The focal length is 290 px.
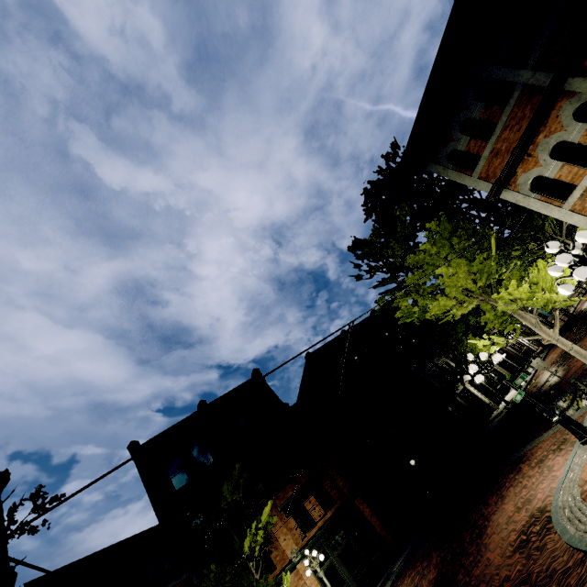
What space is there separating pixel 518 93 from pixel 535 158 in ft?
6.39

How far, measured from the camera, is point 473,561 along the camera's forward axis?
31.1 ft

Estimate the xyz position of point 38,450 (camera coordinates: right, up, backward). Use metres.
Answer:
(-68.35, -42.24, -78.81)

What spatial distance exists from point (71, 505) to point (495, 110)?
11345 cm

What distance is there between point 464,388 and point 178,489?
2544 centimetres

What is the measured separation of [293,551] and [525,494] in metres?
13.1

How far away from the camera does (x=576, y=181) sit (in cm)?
844

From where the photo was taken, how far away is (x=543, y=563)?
6.66 metres

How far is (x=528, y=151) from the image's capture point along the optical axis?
900cm

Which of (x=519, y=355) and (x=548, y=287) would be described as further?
(x=519, y=355)

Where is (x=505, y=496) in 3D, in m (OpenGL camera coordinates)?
(7.99, -7.65, -11.05)

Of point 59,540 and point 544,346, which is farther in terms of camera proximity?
point 59,540

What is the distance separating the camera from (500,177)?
9.60 metres

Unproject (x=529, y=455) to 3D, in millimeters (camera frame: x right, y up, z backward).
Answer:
(9663, -6623, -12008)

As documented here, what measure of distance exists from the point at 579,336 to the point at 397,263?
1816 cm

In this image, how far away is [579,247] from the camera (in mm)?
5703

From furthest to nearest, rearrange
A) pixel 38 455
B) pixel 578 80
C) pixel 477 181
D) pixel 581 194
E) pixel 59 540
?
pixel 38 455
pixel 59 540
pixel 477 181
pixel 581 194
pixel 578 80

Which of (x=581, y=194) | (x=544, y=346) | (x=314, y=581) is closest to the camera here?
(x=581, y=194)

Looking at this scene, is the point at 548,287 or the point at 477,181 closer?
the point at 548,287

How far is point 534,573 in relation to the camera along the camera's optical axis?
6.67 meters

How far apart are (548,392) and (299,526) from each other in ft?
53.1

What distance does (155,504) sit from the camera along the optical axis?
1798cm

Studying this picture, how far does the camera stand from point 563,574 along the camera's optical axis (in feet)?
19.4
